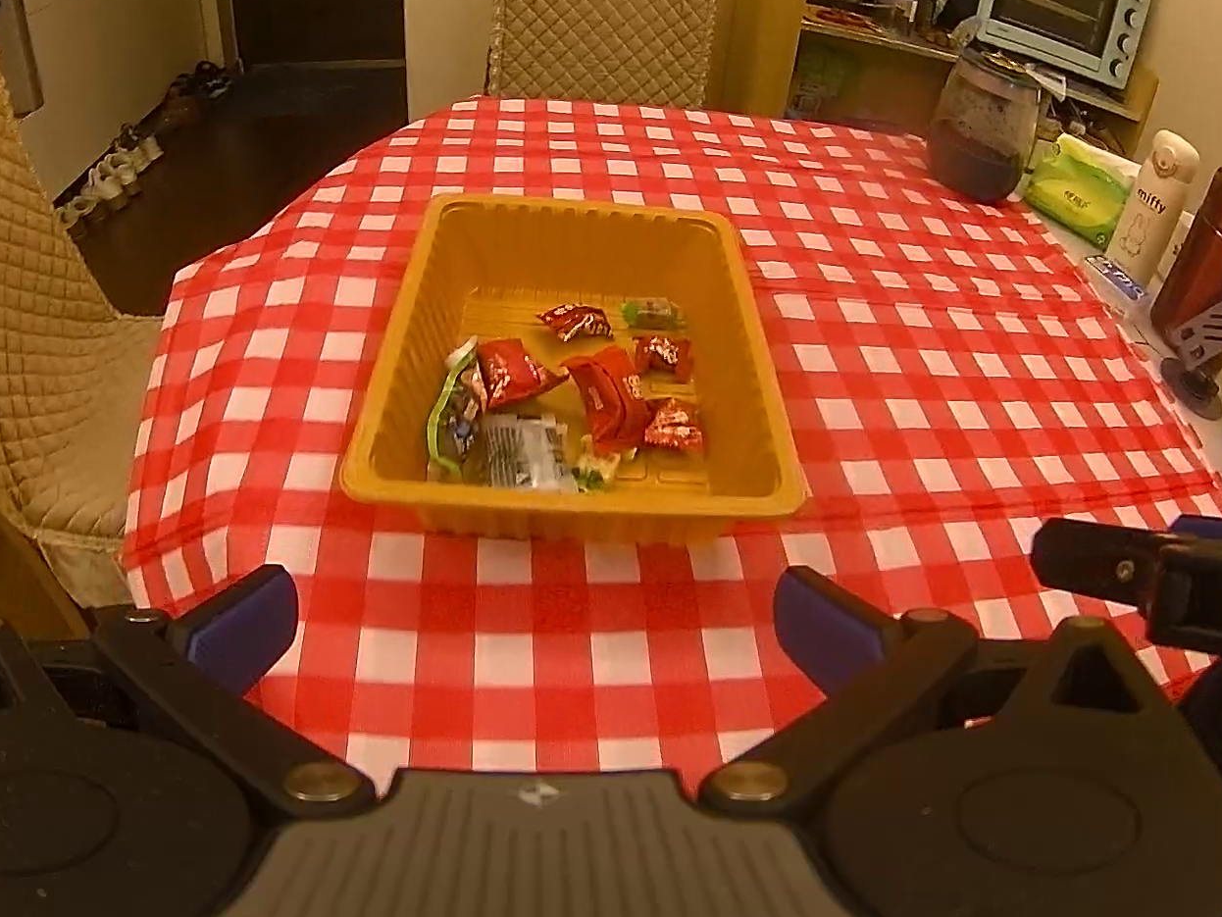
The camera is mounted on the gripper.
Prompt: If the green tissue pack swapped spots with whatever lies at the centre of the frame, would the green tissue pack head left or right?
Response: left

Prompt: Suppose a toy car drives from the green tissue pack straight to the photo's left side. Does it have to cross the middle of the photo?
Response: yes

